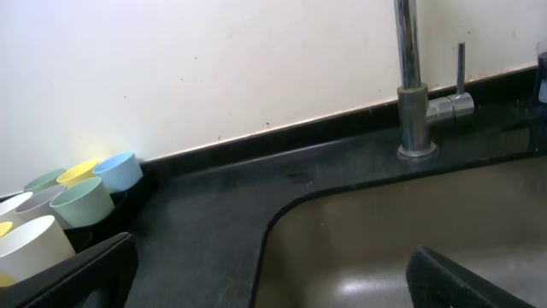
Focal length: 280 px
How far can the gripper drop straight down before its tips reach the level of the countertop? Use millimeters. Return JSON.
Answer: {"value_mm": 171}
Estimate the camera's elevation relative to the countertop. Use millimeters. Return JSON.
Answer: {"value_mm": 241}
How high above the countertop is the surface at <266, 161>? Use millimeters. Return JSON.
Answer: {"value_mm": 0}
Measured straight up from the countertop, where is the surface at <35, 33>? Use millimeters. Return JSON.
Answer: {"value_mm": 333}
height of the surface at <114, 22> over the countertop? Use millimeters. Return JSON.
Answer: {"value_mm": 306}
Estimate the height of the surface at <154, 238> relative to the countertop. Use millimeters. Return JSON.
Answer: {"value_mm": 0}
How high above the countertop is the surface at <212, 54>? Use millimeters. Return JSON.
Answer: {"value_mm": 210}
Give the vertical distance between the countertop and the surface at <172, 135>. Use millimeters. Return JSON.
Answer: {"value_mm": 90}
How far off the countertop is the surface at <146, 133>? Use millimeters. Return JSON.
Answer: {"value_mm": 109}
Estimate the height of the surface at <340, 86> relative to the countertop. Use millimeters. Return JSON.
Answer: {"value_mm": 97}
